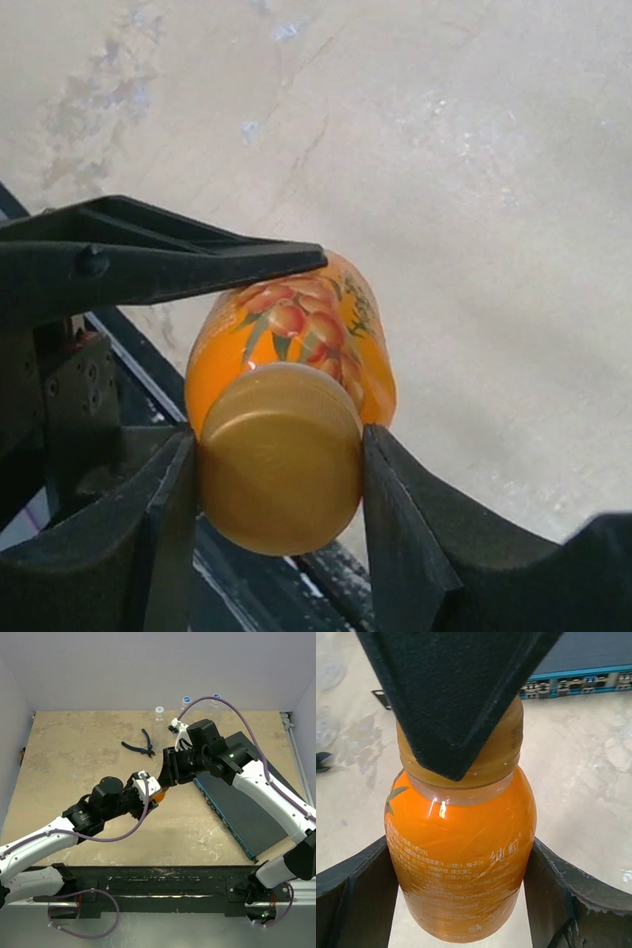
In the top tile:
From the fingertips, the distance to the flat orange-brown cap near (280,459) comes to 0.011 m.
